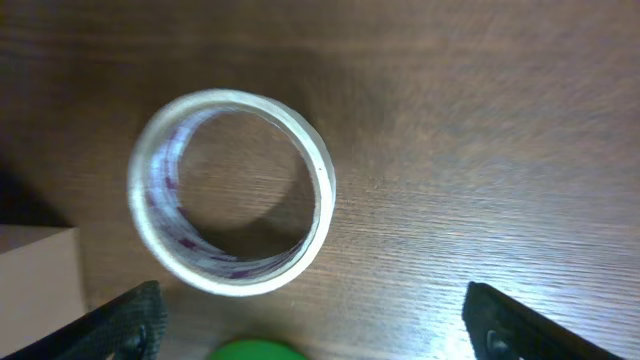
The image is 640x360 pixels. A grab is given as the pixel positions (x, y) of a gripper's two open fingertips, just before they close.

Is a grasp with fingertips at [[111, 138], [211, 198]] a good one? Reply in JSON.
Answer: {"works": true}

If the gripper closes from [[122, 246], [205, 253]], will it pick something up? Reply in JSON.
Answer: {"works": false, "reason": "finger_hits_object"}

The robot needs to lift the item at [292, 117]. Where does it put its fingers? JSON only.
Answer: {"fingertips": [[265, 236], [300, 291]]}

